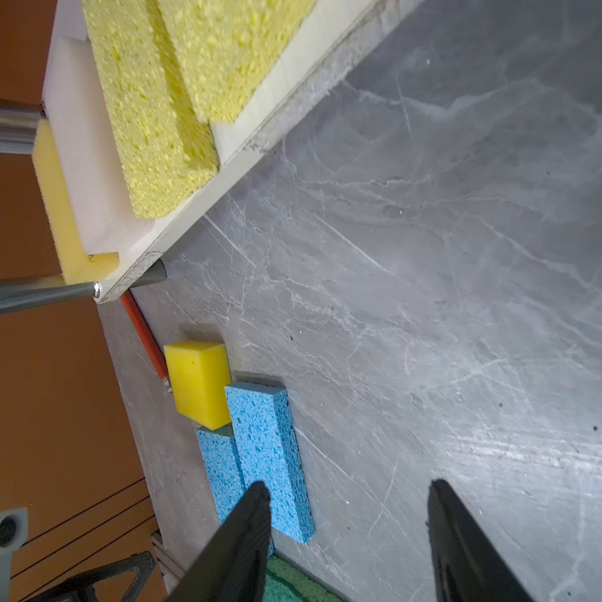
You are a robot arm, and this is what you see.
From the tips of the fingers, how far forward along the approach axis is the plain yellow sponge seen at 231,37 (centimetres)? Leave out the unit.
8.2
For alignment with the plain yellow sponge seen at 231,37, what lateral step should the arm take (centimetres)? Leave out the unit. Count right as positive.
-3.8
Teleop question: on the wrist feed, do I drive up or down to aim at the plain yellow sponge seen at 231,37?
up
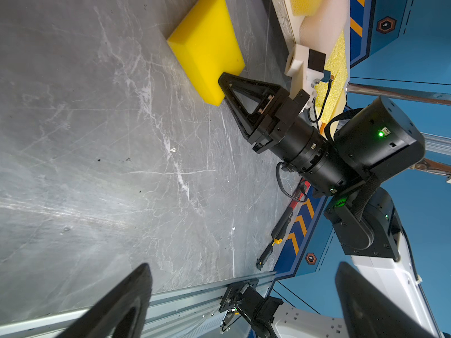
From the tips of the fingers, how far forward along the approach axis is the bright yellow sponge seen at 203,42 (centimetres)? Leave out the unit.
16.9
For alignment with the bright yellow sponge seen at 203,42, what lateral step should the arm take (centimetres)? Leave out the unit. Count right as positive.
-4.0
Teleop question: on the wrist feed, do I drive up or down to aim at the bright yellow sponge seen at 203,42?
up
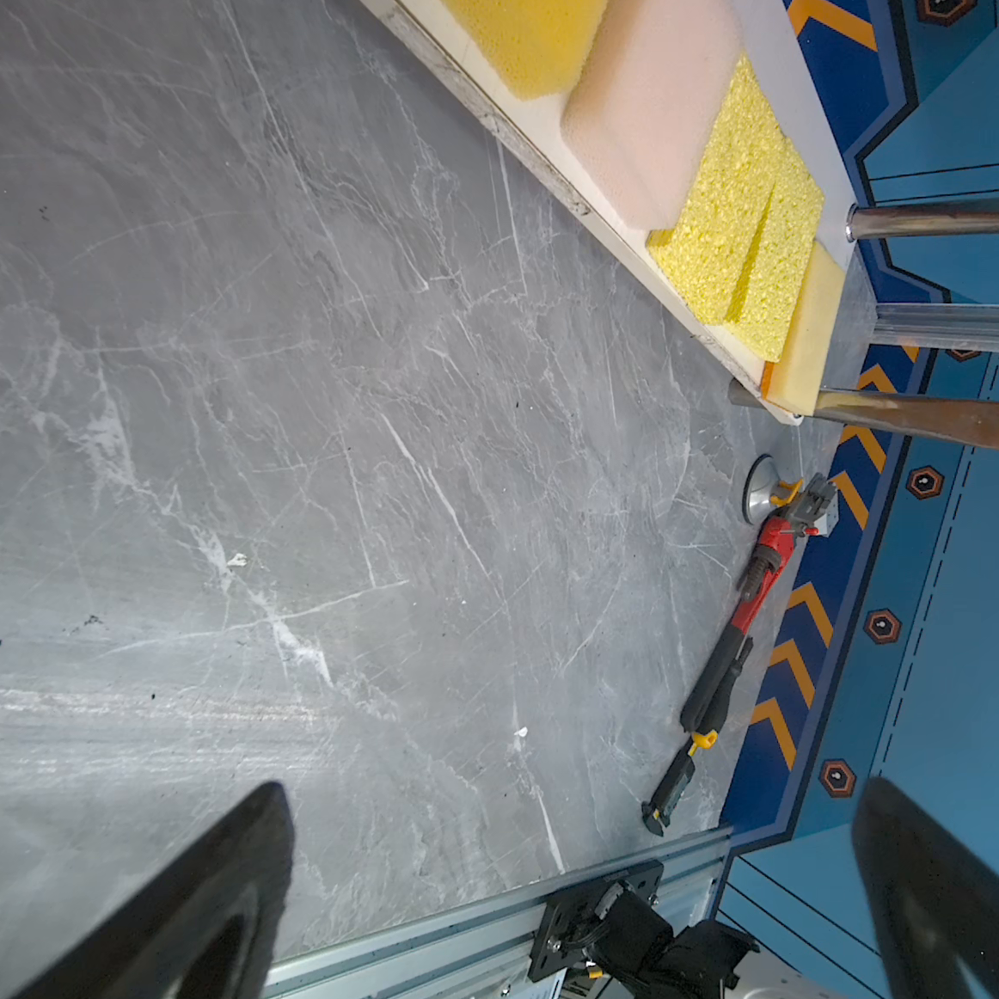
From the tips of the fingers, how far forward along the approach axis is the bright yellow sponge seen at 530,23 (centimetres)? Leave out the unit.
20.1
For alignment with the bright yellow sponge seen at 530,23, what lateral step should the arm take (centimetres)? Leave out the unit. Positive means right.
-1.3
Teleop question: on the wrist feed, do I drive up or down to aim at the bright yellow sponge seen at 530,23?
up
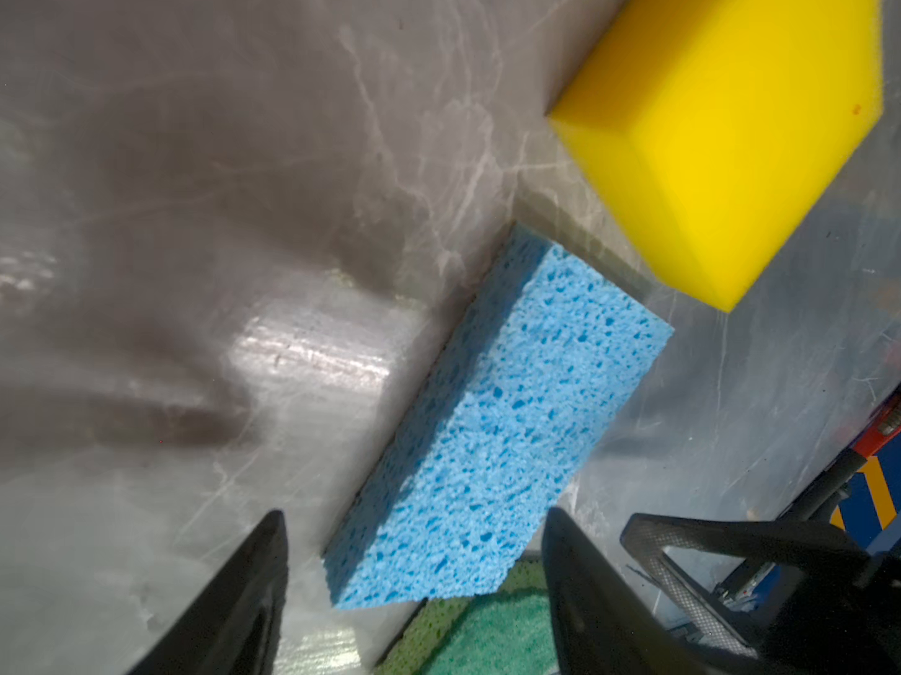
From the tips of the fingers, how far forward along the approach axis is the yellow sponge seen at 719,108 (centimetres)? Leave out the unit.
3.6
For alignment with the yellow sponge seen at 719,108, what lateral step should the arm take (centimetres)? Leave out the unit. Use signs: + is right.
6.7
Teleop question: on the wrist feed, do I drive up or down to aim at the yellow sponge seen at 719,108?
up
